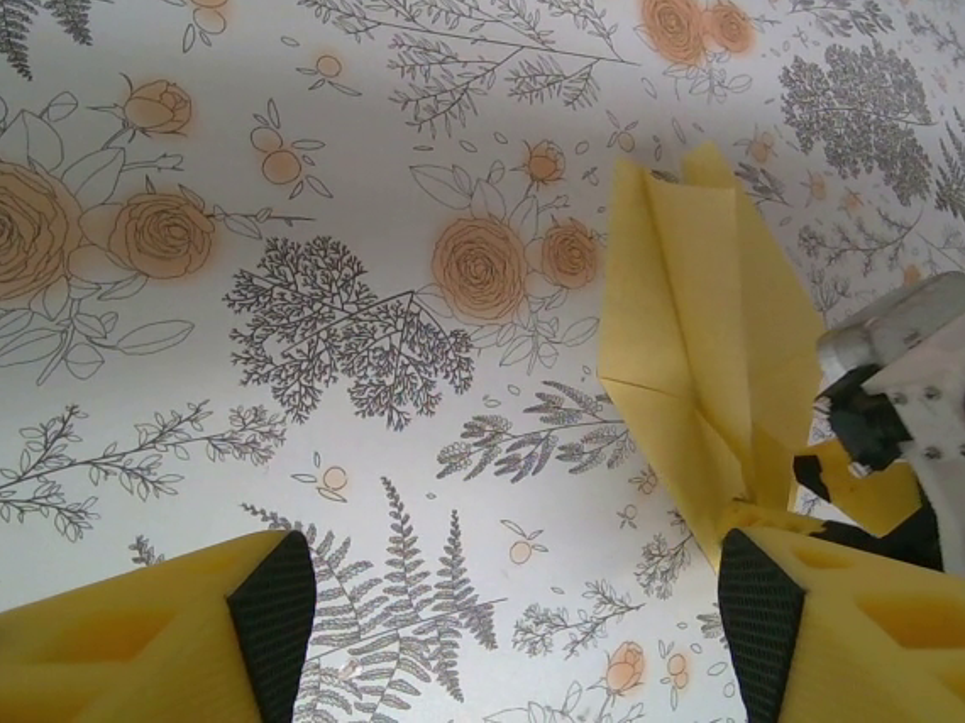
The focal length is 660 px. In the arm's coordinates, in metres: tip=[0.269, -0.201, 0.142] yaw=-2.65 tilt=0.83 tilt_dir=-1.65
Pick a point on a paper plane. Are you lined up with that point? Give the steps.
Paper plane: at (701, 317)
Where the gripper would land, going straight down: (302, 509)
Error right in the image: about 0.162 m
Error up in the image: about 0.074 m
Image right, in the arm's axes = (cos(yaw), sin(yaw)) = (cos(-2.65), sin(-2.65)) = (-0.882, -0.472)
Image up, in the arm's axes = (-sin(yaw), cos(yaw)) = (0.472, -0.882)
Move = error right * image right + error up * image up = 0.162 * (-0.882, -0.472) + 0.074 * (0.472, -0.882) = (-0.108, -0.142) m
New position = tip + move = (0.269, -0.201) + (-0.108, -0.142) = (0.161, -0.343) m
Distance to move = sqrt((-0.108)^2 + (-0.142)^2) = 0.178 m
Lined up (within 0.02 m)? 0.178 >= 0.02, so no
